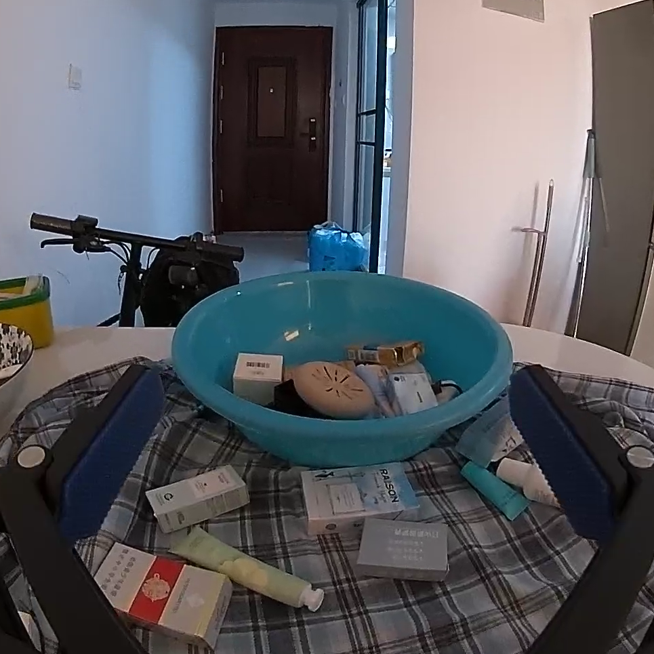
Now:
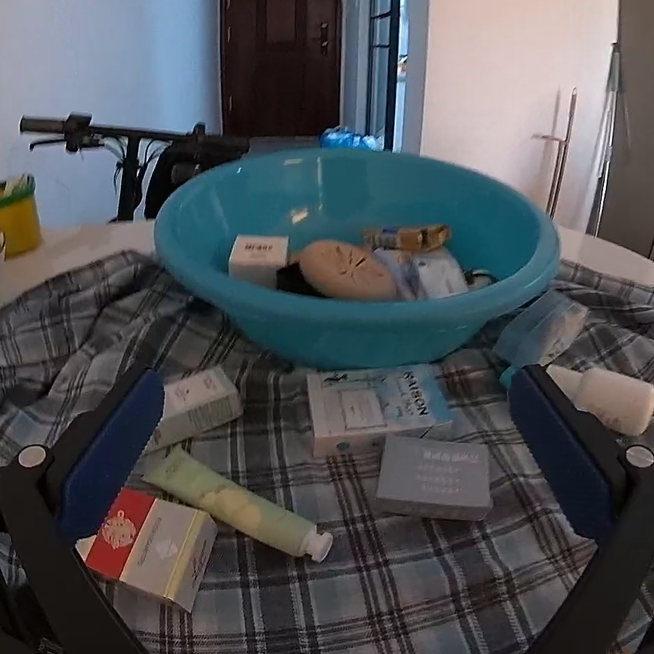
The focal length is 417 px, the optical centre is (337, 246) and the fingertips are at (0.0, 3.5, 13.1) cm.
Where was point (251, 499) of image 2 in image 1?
[260, 565]
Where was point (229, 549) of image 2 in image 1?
[243, 603]
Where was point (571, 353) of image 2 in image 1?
[523, 448]
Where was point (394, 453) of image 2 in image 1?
[371, 531]
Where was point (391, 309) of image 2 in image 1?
[369, 424]
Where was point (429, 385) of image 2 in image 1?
[400, 479]
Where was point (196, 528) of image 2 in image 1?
[218, 587]
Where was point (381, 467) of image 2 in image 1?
[361, 542]
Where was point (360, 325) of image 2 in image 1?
[343, 439]
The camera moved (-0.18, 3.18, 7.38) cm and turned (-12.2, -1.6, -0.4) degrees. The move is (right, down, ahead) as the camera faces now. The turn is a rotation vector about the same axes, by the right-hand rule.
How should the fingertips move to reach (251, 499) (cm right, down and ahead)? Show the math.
Match in image 1: (260, 565)
Lens distortion: too large to triangulate
Depth by eye ≈ 19.1 cm
Right of the camera ≈ -4.6 cm
Down from the camera ≈ 13.5 cm
From the fingertips = (right, down, depth) − fingertips = (-4.6, 13.5, 19.1) − (0.0, 3.5, 13.1) = (-4.6, 10.0, 6.0) cm
Between the fingers? no
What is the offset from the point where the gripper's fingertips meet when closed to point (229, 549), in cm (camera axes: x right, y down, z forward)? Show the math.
Match in image 1: (243, 603)
Lens distortion: too large to triangulate
Depth by eye ≈ 17.5 cm
Right of the camera ≈ -5.8 cm
Down from the camera ≈ 16.2 cm
From the fingertips = (right, down, depth) − fingertips = (-5.8, 16.2, 17.5) − (0.0, 3.5, 13.1) = (-5.8, 12.7, 4.4) cm
Between the fingers? no
